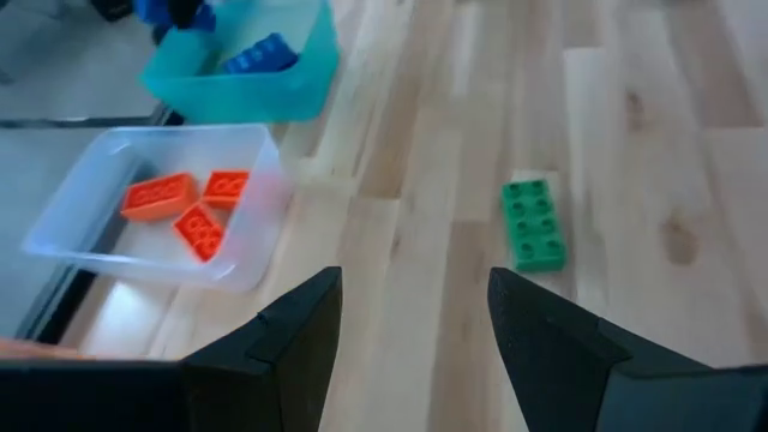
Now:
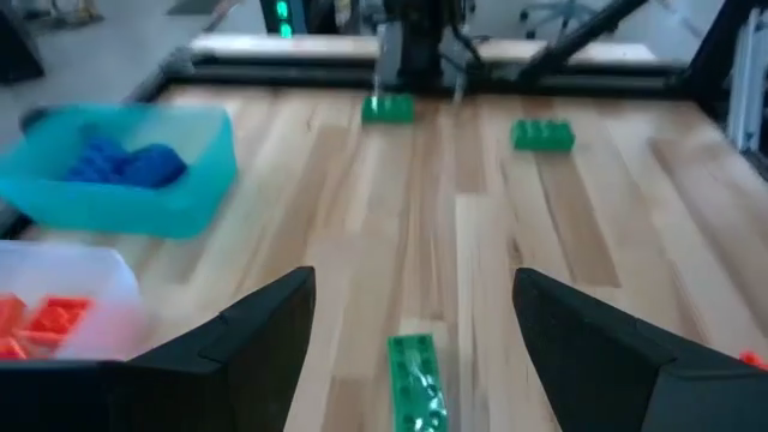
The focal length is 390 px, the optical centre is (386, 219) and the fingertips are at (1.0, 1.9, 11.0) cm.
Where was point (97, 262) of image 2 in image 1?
[248, 137]
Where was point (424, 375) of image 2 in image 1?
[539, 213]
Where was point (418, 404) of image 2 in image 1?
[535, 236]
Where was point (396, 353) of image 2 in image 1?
[512, 196]
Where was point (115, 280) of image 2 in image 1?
[263, 152]
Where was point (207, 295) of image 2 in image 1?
[332, 166]
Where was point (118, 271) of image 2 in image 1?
[264, 144]
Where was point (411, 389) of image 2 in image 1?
[527, 224]
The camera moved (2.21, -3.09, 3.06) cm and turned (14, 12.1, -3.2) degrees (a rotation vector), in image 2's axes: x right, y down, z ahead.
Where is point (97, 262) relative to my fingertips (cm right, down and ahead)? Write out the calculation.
Match in image 1: (248, 137)
Lens distortion: small
Without the rotation = (248, 137) rotated by (-14, -12.1, 3.2) degrees = (154, 220)
Parallax in x = 154 - 97 = 57 px
Pixels from centre = 154 - 386 = -232 px
Depth = (focal length × move right - pixels from centre × move ahead) / parallax = (390 × 2.21 - (-232) × 3.06) / 57 = (861.9 - (-709.92)) / 57 = 1571.82 / 57 = 27.6 cm
Right of the camera ≈ -20.8 cm
Down from the camera ≈ 3.0 cm
Offset = (right, down, depth) - fingertips = (-20.8, 3.0, 27.6) - (1.0, 1.9, 11.0) = (-21.8, 1.1, 16.6) cm
Between the fingers? no
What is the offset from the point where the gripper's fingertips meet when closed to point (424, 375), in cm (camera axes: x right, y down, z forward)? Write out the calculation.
Match in image 1: (539, 213)
Lens distortion: small
Without the rotation = (539, 213) rotated by (-14, -12.1, 3.2) degrees = (450, 314)
Parallax in y = 314 - 375 = -61 px
Pixels from centre = 314 - 219 = 95 px
Depth = (focal length × move down - pixels from centre × move ahead) / parallax = (390 × (-3.09) - 95 × 3.06) / (-61) = (-1205.1 - 290.7) / (-61) = -1495.8 / (-61) = 24.5 cm
Right of the camera = (x - centre x) × depth / focal length = (424 - 386) × 24.5 / 390 = 2.4 cm
Down from the camera = (y - centre y) × depth / focal length = (375 - 219) × 24.5 / 390 = 9.8 cm
Offset = (right, down, depth) - fingertips = (2.4, 9.8, 24.5) - (1.0, 1.9, 11.0) = (1.4, 7.9, 13.5) cm
Between the fingers? no
